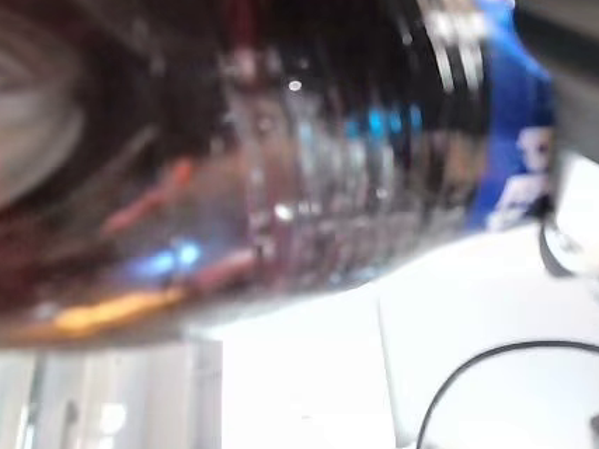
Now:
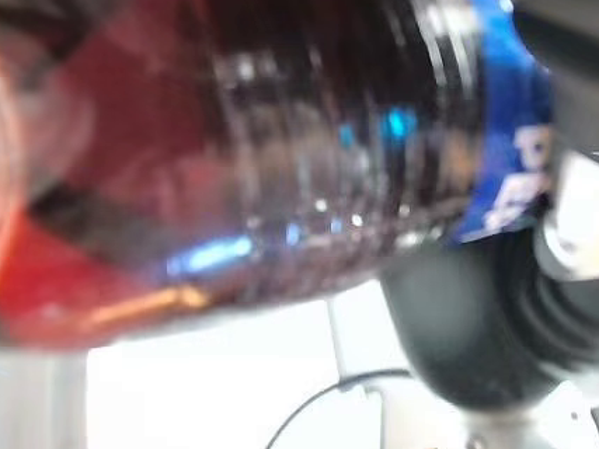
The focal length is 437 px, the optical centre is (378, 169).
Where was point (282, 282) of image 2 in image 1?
moved
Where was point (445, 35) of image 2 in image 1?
moved
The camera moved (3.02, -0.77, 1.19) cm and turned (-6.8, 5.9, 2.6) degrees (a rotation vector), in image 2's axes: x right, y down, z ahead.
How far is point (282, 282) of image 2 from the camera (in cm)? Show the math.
In image 1: it moved, so can't triangulate
Depth by eye ≈ 6.7 cm
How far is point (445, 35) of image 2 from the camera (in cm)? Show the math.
In image 1: it moved, so can't triangulate
Depth by eye ≈ 7.1 cm
